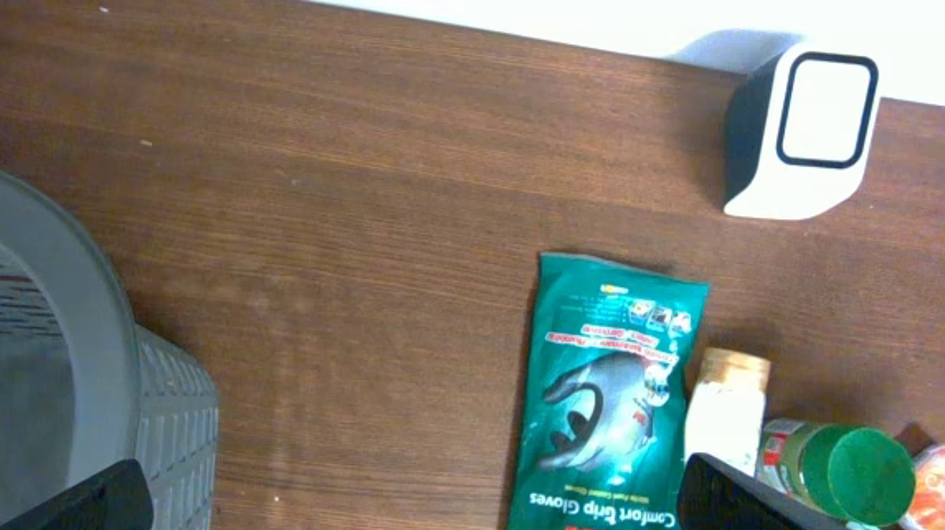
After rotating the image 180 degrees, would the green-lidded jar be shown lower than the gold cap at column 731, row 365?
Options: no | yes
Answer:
no
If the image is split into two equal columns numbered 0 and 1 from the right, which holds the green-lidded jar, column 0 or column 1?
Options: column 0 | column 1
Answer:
column 0
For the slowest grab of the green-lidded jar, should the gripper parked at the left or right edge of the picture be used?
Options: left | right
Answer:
left
